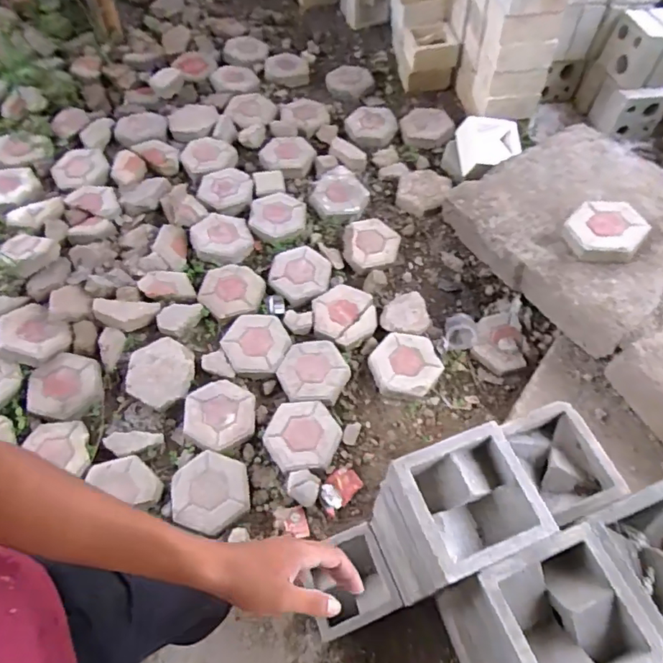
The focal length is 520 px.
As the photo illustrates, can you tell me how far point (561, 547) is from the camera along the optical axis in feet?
2.69

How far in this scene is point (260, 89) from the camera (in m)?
2.20

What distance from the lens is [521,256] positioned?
159.8 cm

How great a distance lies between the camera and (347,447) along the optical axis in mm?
1497

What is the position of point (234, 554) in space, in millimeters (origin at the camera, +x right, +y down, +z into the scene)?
(-88, 202, 475)

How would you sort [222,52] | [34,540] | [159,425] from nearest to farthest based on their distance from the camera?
[34,540]
[159,425]
[222,52]

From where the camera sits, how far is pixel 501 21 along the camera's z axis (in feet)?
5.87

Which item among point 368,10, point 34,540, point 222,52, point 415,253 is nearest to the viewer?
point 34,540

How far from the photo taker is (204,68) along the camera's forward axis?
6.993ft

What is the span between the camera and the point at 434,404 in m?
1.57

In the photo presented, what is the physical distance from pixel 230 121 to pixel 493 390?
138.4 centimetres

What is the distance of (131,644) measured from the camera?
2.021ft

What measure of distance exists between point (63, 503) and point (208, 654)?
1.02m

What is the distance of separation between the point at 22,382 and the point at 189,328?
1.625 feet

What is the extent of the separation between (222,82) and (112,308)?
115.1cm

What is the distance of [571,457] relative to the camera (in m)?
1.01

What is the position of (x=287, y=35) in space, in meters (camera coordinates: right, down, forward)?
(-0.209, -1.407, 2.452)

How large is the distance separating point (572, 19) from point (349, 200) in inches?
47.07

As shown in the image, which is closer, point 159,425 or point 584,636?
point 584,636

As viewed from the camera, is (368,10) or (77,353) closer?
(77,353)

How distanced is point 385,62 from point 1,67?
1605 mm

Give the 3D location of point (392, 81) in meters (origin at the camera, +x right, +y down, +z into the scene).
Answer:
(0.276, -1.131, 2.342)
